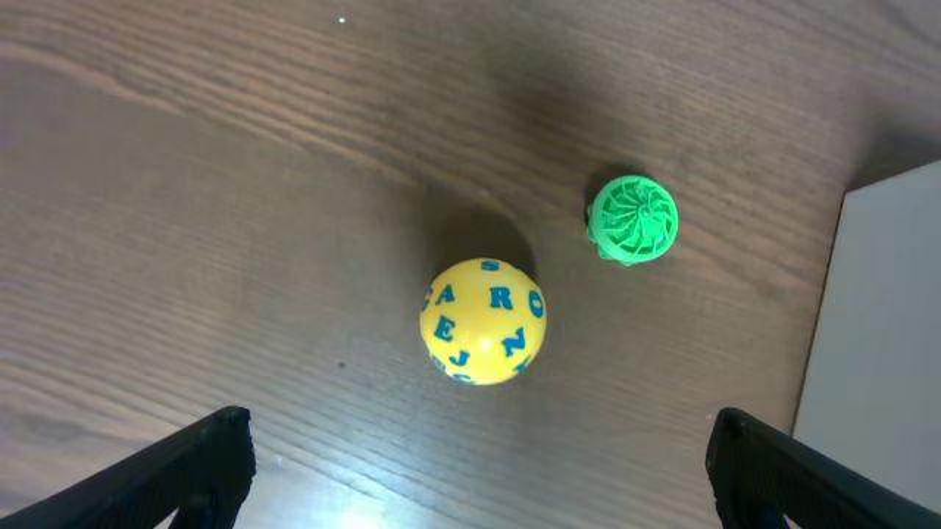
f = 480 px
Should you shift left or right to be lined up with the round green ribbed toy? Right
